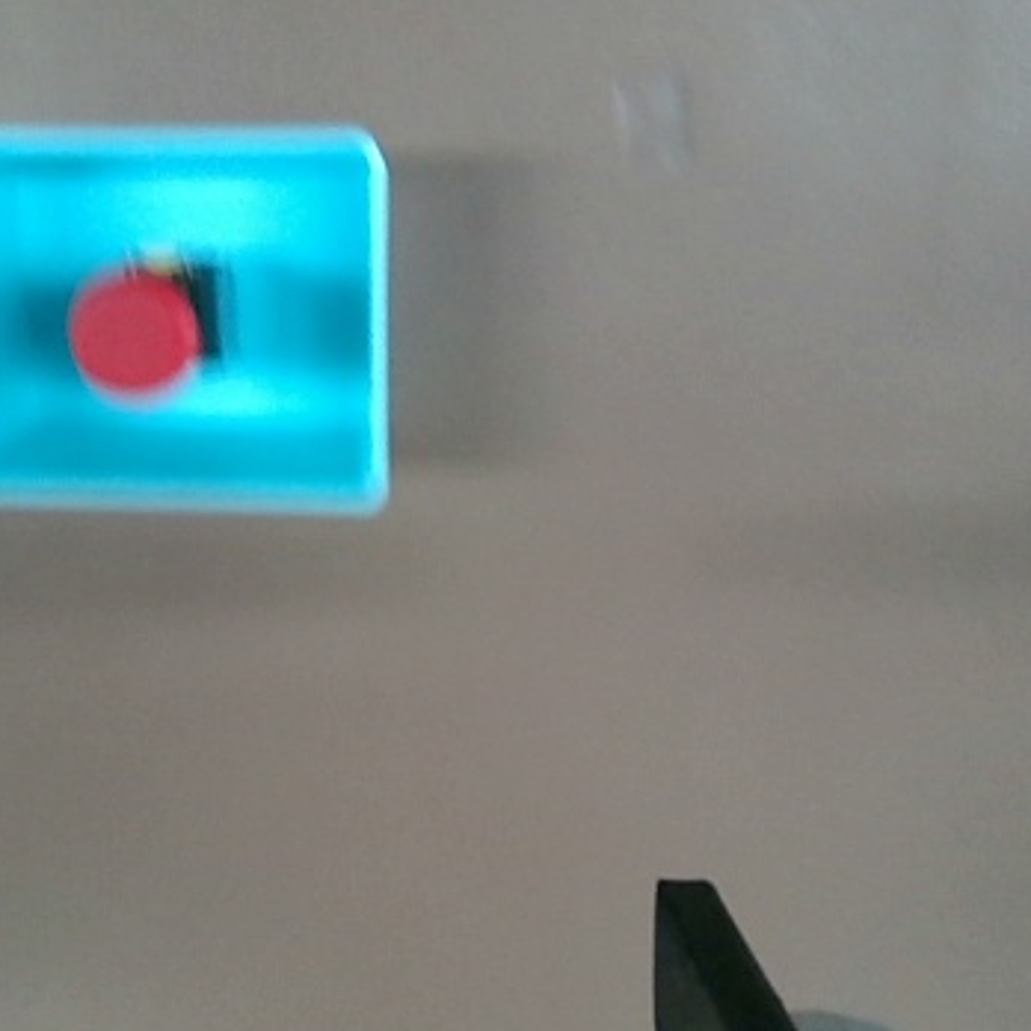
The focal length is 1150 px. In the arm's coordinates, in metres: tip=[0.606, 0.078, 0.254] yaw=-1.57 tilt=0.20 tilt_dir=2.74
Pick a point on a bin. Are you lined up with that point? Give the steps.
Bin: at (330, 288)
Going straight down, the gripper lands at: (423, 448)
Error right in the image ≈ -0.032 m
Error up in the image ≈ 0.059 m
Image right, in the arm's axes = (cos(yaw), sin(yaw)) = (cos(-1.57), sin(-1.57)) = (0.001, -1.000)
Image up, in the arm's axes = (-sin(yaw), cos(yaw)) = (1.000, 0.001)
Move = error right × image right + error up × image up = -0.032 × (0.001, -1.000) + 0.059 × (1.000, 0.001) = (0.059, 0.032) m
Target = tip + move = (0.606, 0.078) + (0.059, 0.032) = (0.665, 0.110) m
Length of the move = √(0.059² + 0.032²) = 0.067 m
Lined up (within 0.02 m)? 0.067 ≥ 0.02, so no
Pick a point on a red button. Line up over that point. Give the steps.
Red button: at (140, 336)
Going straight down, the gripper lands at: (423, 448)
Error right in the image ≈ -0.077 m
Error up in the image ≈ 0.055 m
Image right, in the arm's axes = (cos(yaw), sin(yaw)) = (cos(-1.57), sin(-1.57)) = (0.001, -1.000)
Image up, in the arm's axes = (-sin(yaw), cos(yaw)) = (1.000, 0.001)
Move = error right × image right + error up × image up = -0.077 × (0.001, -1.000) + 0.055 × (1.000, 0.001) = (0.055, 0.077) m
Target = tip + move = (0.606, 0.078) + (0.055, 0.077) = (0.661, 0.155) m
Length of the move = √(0.055² + 0.077²) = 0.095 m
Lined up before the move (within 0.02 m)? 0.095 ≥ 0.02, so no
